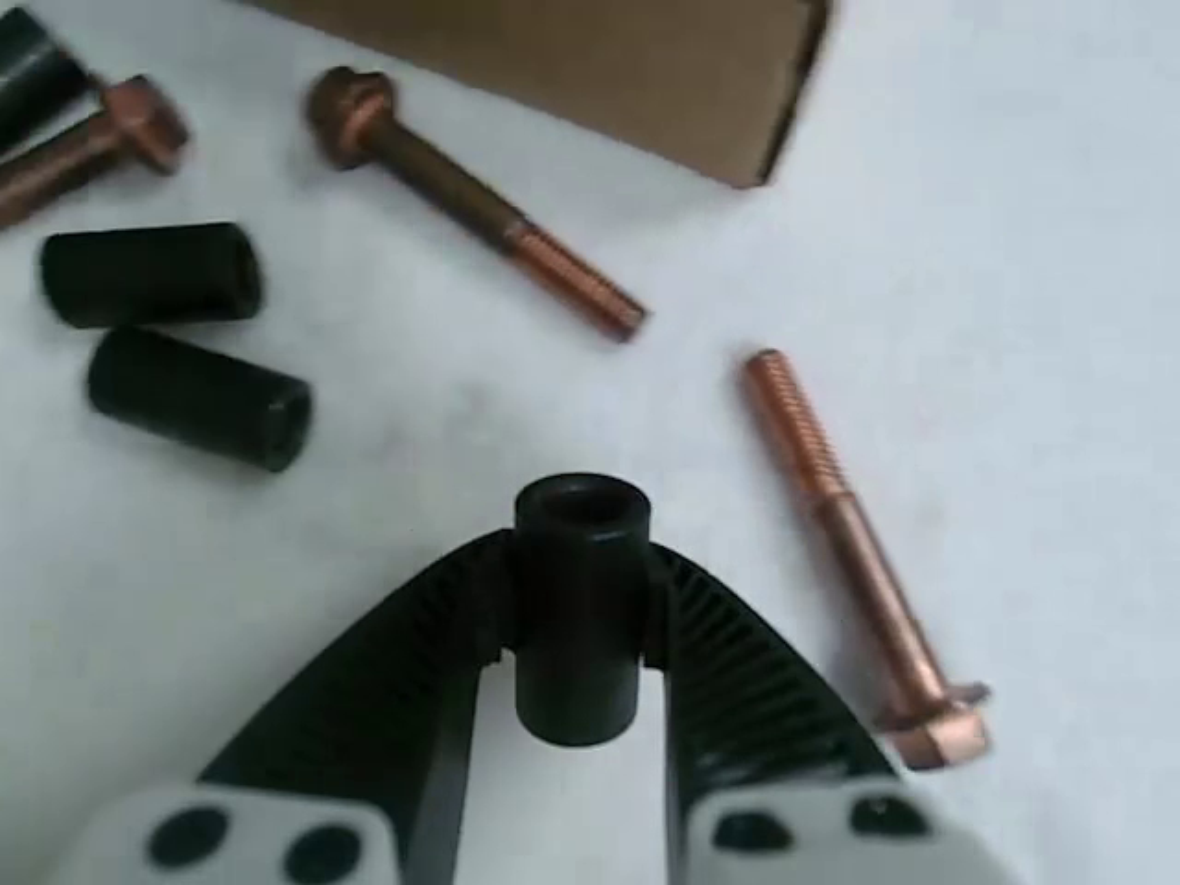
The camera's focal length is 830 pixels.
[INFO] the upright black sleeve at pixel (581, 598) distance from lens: 5 in
